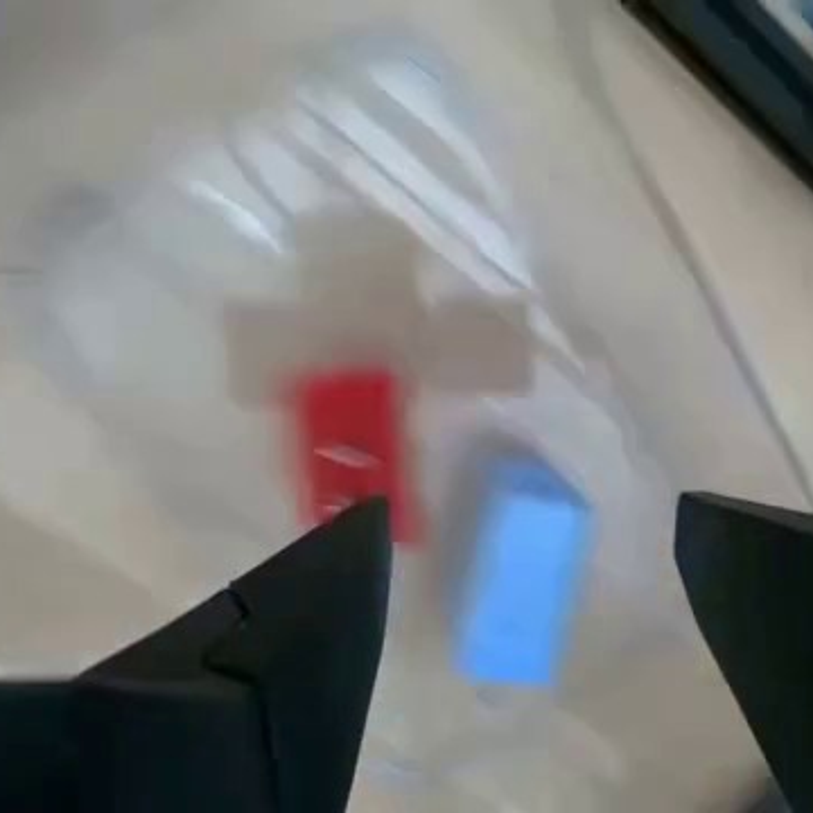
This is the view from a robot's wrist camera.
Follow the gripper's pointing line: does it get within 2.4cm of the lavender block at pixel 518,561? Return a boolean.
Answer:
False
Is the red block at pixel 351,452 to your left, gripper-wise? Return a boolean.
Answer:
True
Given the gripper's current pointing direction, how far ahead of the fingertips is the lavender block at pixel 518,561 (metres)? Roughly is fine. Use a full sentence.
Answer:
The approach-axis offset between the TCP and the lavender block at pixel 518,561 is 0.08m.
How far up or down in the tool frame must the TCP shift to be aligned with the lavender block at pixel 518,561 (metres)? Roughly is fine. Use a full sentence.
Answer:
The up/down offset of the lavender block at pixel 518,561 from the tool axis, in gripper coordinates, is 0.05m down.
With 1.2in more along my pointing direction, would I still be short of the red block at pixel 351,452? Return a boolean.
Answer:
True
